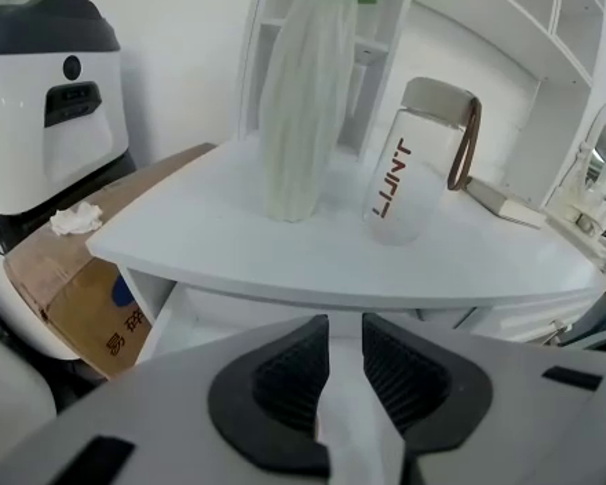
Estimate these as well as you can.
Can you tell how far the spot at (193,46) is from the camera in centimetres? Answer in JSON. Answer: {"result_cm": 44.4}
Tell me the distance between the camera and the brown strap. Measure in centimetres. Answer in JSON. Answer: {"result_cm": 11.8}
What is the distance between the white drawer located at (207,317) and the spot at (241,318), measured point to point in centimetres? Answer in JSON. Answer: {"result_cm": 5.8}
How far from the spot at (508,97) is the spot at (504,109) in centimetres? Answer in JSON. Answer: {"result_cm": 5.2}
